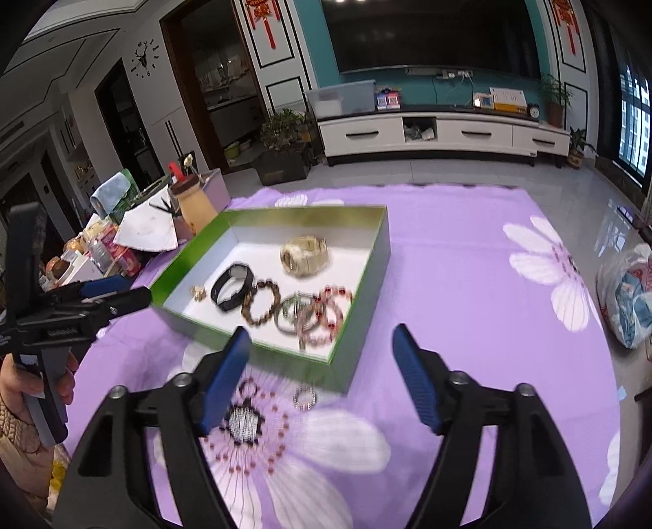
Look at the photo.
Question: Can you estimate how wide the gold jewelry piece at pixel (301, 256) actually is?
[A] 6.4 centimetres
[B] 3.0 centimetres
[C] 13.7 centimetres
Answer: A

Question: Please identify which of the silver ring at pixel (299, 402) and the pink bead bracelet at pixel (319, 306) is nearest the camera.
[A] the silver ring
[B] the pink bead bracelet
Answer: A

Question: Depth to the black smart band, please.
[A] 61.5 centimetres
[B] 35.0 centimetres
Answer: B

